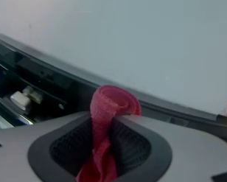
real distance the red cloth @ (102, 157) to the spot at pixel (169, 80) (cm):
12.4
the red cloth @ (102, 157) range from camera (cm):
11.7
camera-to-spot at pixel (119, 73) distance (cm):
15.3
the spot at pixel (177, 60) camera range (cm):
12.9
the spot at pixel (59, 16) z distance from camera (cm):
11.4
